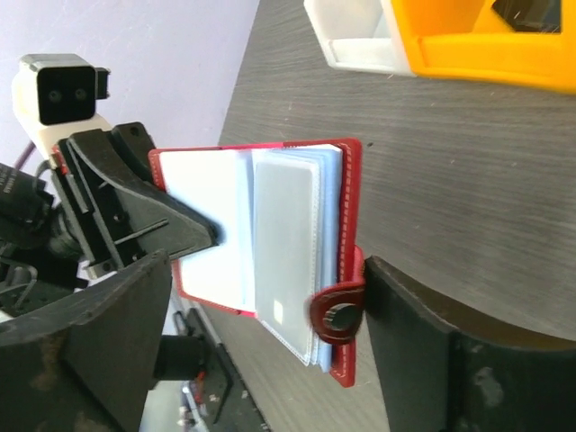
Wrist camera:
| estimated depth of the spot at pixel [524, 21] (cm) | 25 |
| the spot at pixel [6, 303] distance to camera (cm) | 34 |
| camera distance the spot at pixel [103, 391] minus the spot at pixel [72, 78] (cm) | -17 |
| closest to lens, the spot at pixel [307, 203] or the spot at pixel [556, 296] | spot at pixel [307, 203] |
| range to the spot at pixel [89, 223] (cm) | 26 |
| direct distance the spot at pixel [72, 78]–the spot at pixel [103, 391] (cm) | 24 |
